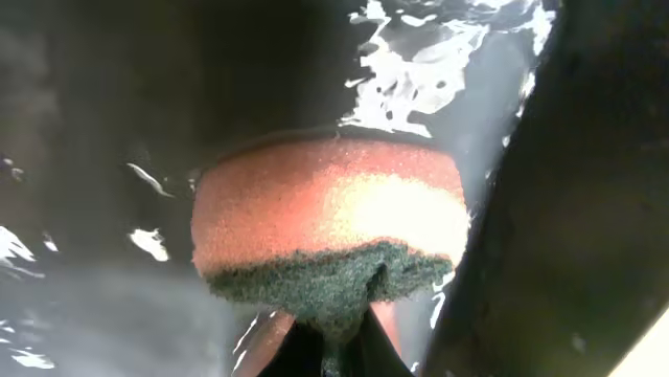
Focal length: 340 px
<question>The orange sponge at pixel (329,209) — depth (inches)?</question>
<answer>Roughly 2.9 in from the viewpoint.</answer>
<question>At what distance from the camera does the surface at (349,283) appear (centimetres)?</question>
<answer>I'd estimate 7.4 cm.</answer>
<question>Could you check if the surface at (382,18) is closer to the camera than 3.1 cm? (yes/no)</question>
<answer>no</answer>
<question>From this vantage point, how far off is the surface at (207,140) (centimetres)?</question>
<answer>It's 8.2 cm away.</answer>
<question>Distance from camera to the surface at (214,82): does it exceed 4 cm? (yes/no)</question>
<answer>yes</answer>
